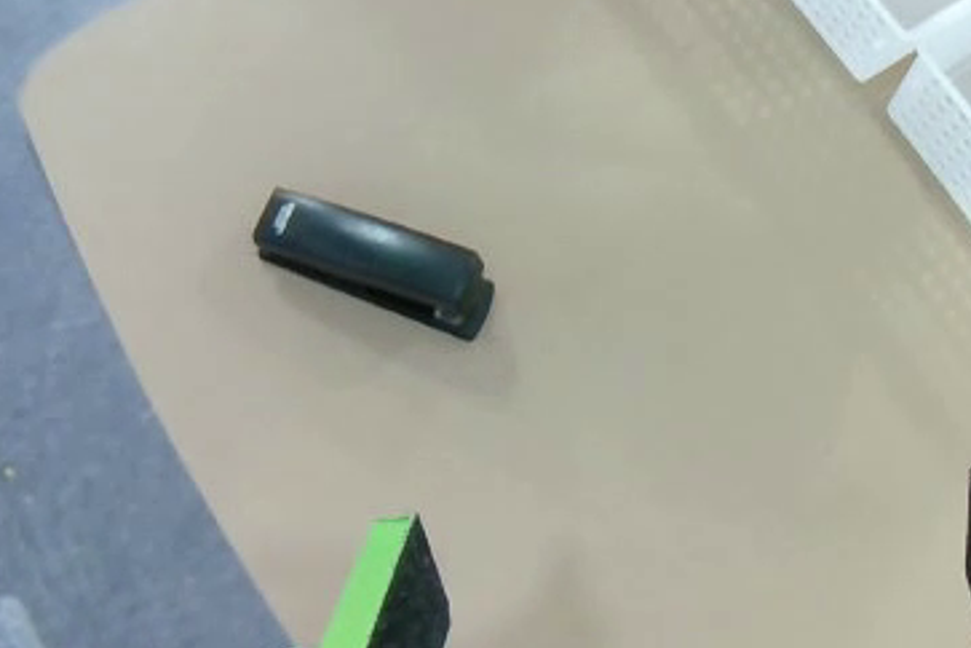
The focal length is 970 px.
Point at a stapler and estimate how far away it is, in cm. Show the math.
Position in the image: (375, 261)
Edges: (263, 213), (489, 304)
Apparent size = √((489 − 263)² + (304 − 213)²) = 244 px
True size ≈ 11.9 cm
Distance from the camera = focal length × true size / apparent size = 970 × 11.9 / 244 = 47.3 cm
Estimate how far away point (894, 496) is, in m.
0.492
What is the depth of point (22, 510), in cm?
119.9
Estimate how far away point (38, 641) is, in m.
1.137
